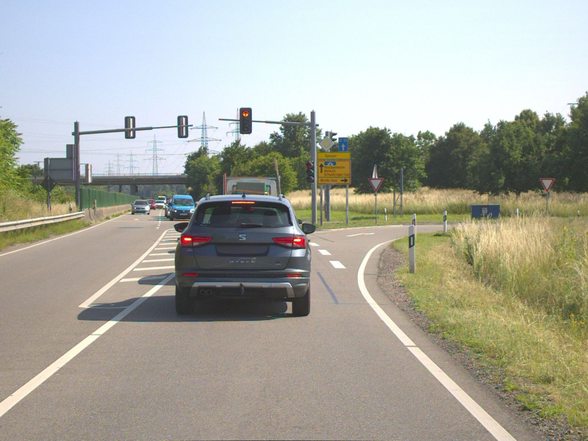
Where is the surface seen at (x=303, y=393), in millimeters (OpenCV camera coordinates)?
(73, 1364, 9994)

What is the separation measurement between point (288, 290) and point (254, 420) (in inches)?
286

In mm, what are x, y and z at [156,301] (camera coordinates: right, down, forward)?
(-2033, 1197, 18568)

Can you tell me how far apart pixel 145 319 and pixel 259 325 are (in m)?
1.61

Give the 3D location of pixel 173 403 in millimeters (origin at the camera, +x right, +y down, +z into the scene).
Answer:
(-899, 1353, 9353)

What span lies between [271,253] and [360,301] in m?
3.89

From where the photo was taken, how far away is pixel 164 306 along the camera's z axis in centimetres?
1787

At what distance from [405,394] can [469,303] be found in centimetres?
960

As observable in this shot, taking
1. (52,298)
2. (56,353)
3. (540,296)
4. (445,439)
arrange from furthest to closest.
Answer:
(540,296), (52,298), (56,353), (445,439)

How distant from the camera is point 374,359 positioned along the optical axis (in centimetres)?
1230

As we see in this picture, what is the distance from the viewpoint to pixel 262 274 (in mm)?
15809

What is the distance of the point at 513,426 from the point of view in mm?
8632

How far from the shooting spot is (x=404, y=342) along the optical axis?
45.3 ft

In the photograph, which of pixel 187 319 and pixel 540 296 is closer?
pixel 187 319

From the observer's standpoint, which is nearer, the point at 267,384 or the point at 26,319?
the point at 267,384

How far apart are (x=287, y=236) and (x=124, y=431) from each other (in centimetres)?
783

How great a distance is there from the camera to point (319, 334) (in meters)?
14.5

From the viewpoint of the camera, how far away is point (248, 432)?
823 cm

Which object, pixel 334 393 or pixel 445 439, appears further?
pixel 334 393

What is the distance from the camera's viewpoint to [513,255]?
25691 mm

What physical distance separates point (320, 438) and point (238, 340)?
5.62 metres

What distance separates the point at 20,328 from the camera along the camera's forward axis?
1465 centimetres

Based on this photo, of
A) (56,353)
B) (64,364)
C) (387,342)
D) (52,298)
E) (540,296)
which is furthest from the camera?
(540,296)
